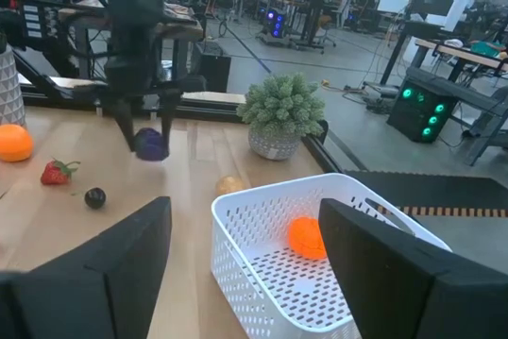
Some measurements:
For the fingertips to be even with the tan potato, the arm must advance 0.29 metres.
